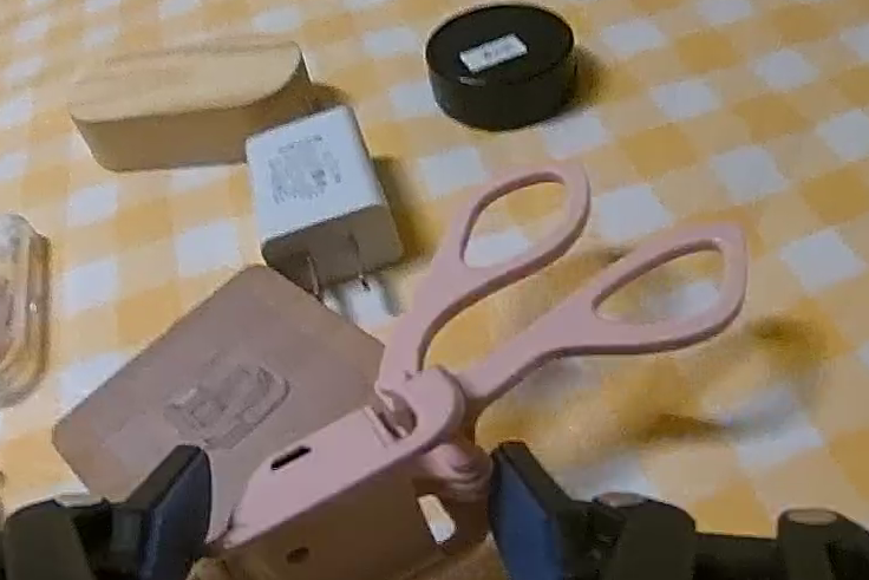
### Toward which side of the frame must the pink eyelash curler be moved to get to the wooden block at column 189, row 104? Say left or right.
Left

### Look at the wooden block at column 189, row 104. Is the pink eyelash curler farther from the camera than that, or closer?
Closer

### Does the white charger plug stay within the width that fits between gripper fingers opened to 1.6 centimeters?
No

### Compared with the white charger plug, is the wooden block at column 189, row 104 on the right or the left in the picture?
Left

